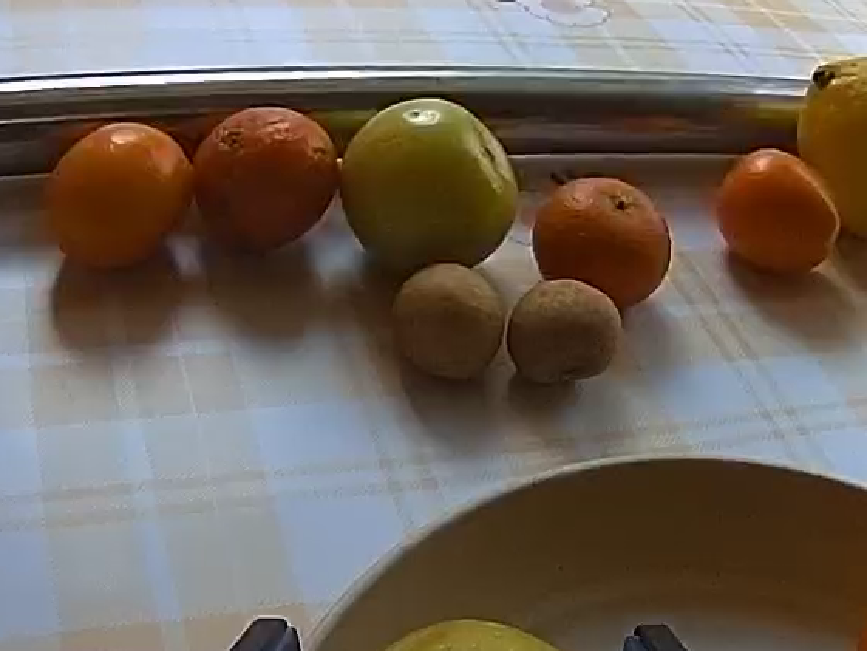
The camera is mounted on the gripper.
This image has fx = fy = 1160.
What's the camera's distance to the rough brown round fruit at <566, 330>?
I'd say 11.1 inches.
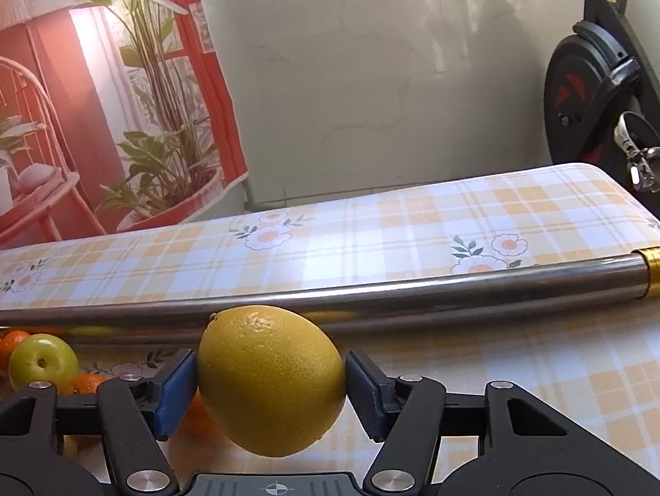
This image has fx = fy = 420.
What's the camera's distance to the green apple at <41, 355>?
I'd say 8.7 inches.
